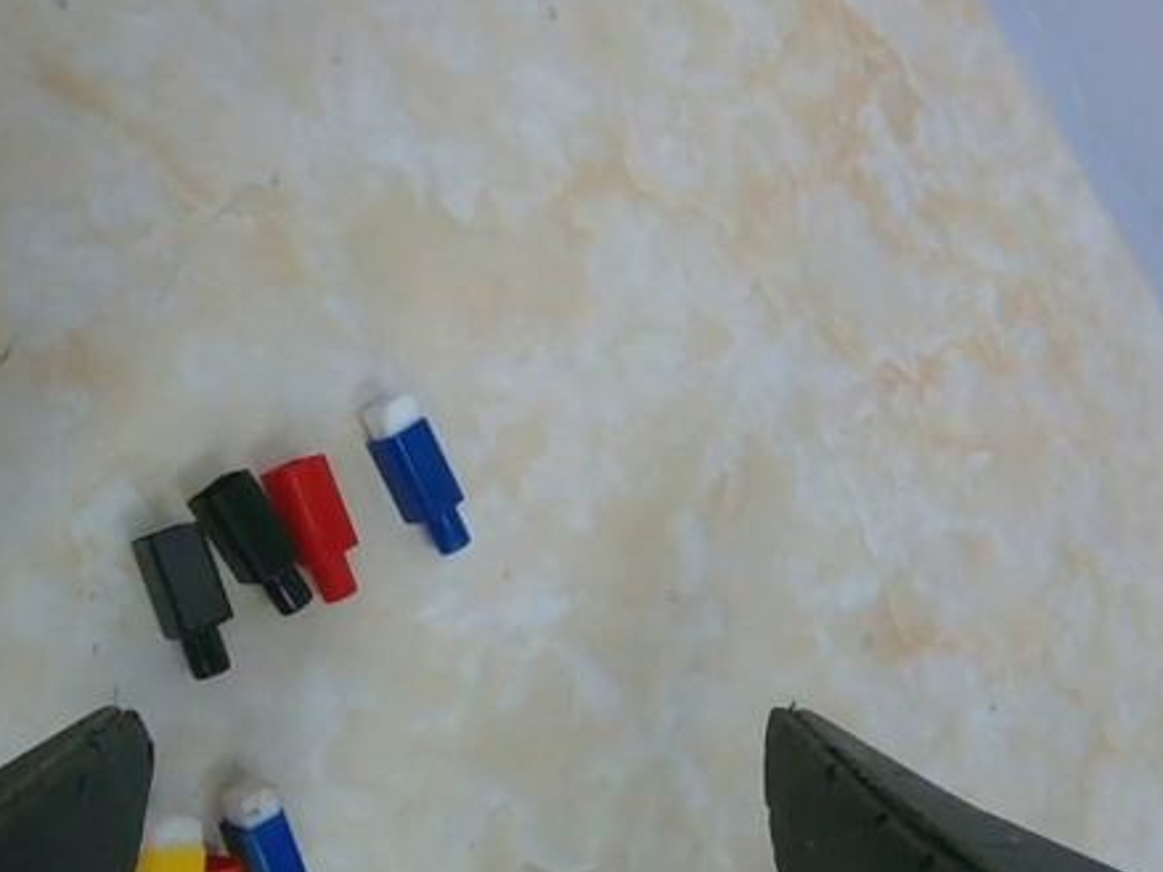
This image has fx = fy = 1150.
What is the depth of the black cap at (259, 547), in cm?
26.1
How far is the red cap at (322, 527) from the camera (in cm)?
27.0
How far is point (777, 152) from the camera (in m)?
0.380
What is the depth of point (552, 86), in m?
0.322
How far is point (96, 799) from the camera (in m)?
0.127
